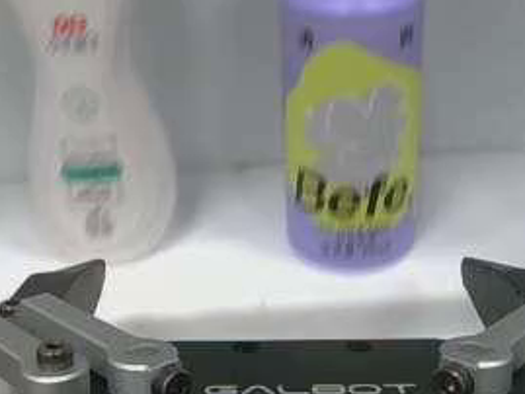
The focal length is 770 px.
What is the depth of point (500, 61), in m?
0.310
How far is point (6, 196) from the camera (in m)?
0.305
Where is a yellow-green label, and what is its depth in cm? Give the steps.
Position in the image: (352, 106)
Edges: (285, 136), (418, 136)
Size in the image = 418 - 285 = 133 px
Physical size: about 4.2 cm
Depth = focal length * physical size / size in the image = 770 * 4.2 / 133 = 24.3 cm
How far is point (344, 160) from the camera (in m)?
0.238
